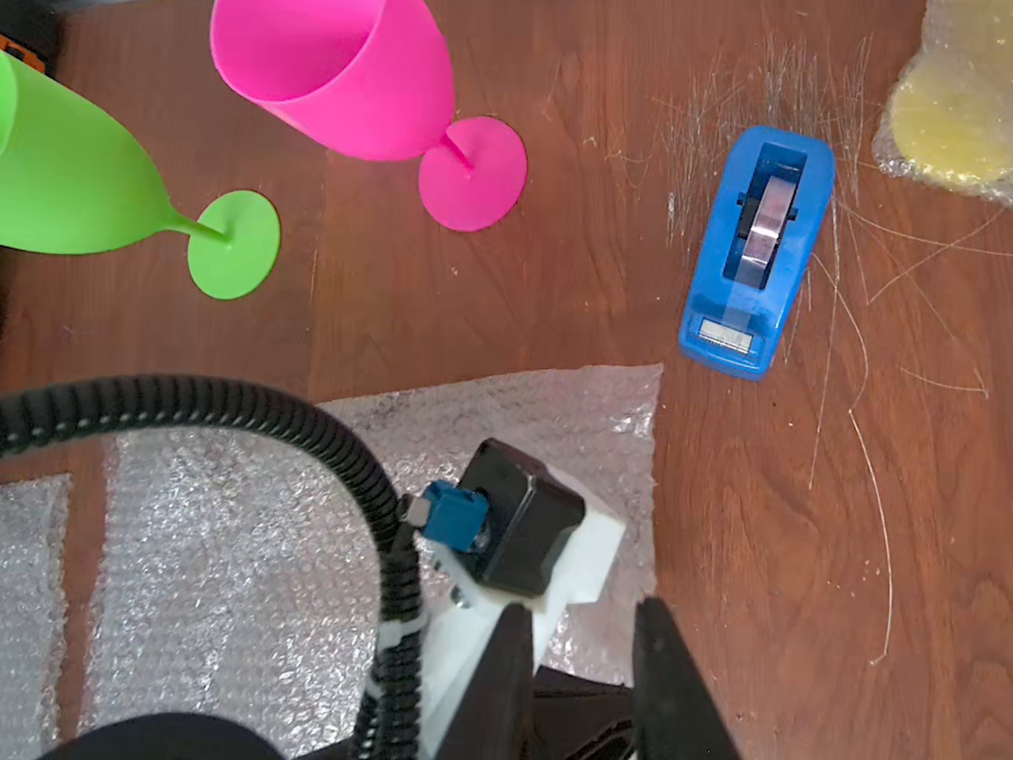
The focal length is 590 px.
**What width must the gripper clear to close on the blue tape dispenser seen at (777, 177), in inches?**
2.1 in

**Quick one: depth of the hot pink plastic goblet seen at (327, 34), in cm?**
28.4 cm

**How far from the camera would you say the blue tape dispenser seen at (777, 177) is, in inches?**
12.0 in

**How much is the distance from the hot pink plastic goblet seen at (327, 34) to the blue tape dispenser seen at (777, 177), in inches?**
9.1 in

